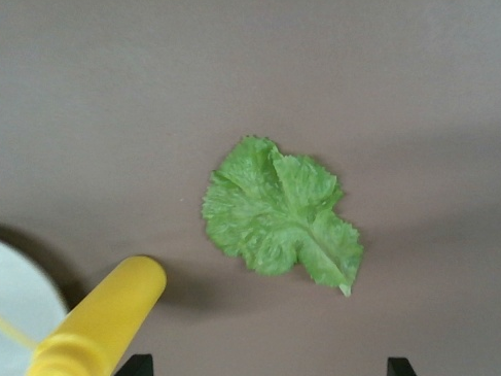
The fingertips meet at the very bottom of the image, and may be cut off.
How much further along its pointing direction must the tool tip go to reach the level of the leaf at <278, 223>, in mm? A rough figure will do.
Approx. 195 mm

